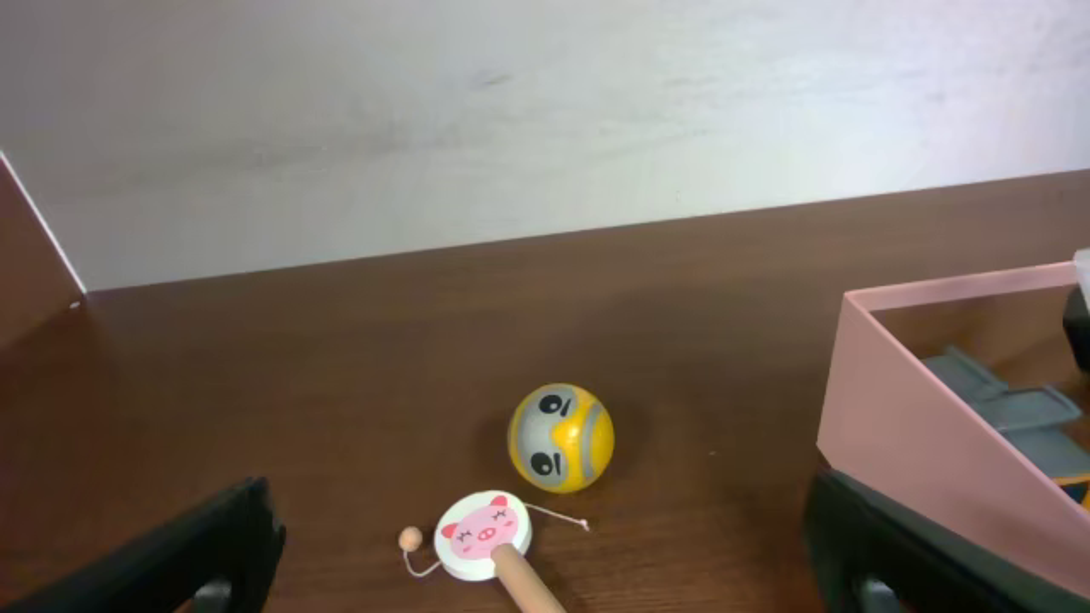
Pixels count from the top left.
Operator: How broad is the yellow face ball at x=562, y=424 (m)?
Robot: 0.056 m
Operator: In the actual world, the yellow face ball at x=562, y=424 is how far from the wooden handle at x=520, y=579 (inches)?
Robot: 2.9 in
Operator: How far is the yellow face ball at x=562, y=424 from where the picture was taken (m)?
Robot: 0.281 m
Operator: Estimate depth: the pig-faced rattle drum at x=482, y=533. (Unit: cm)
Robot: 28.1 cm
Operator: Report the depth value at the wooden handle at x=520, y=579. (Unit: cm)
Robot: 25.5 cm
